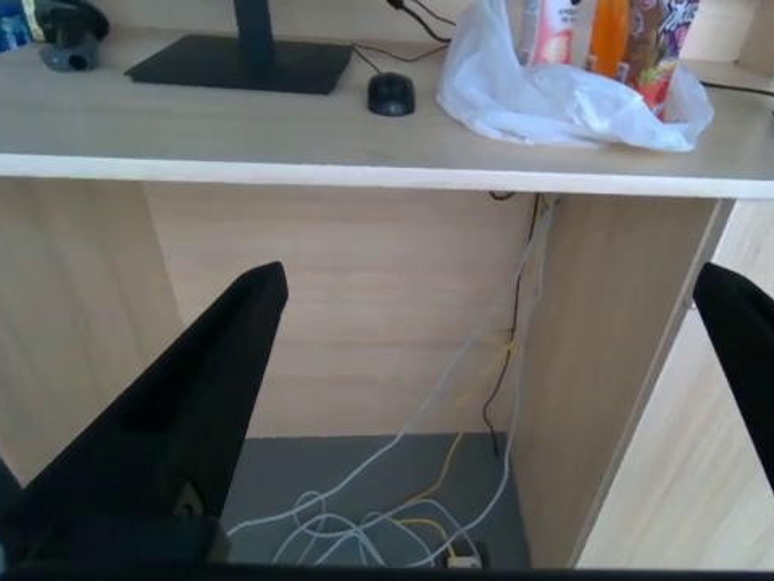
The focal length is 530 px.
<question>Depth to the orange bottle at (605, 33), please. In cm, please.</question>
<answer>60.2cm or so.</answer>
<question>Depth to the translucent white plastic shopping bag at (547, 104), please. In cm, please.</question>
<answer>50.0cm or so.</answer>
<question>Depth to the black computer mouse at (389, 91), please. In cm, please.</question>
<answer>56.6cm or so.</answer>
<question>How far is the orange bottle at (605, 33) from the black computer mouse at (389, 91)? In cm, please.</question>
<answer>Best guess: 25.6cm.</answer>
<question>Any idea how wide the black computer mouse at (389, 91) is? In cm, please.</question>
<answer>I'd put it at 4.8cm.</answer>
